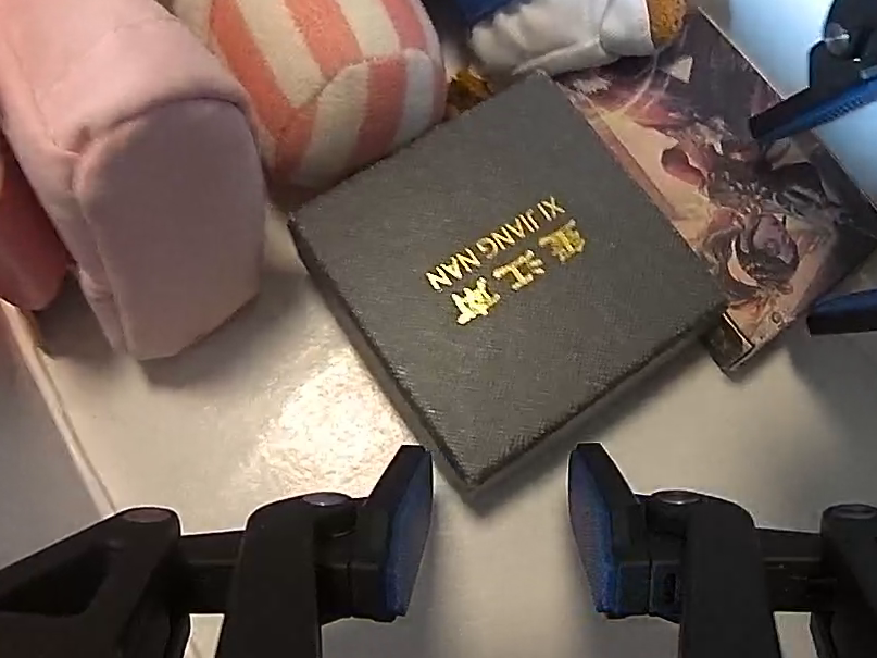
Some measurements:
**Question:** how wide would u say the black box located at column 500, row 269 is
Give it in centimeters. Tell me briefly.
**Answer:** 7.4 cm wide.

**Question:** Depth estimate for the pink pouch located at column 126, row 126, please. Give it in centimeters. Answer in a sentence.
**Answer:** The pink pouch located at column 126, row 126 sits about 12.8 cm away.

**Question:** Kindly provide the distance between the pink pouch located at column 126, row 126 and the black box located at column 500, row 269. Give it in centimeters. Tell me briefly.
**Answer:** Around 8.8 cm, point to point.

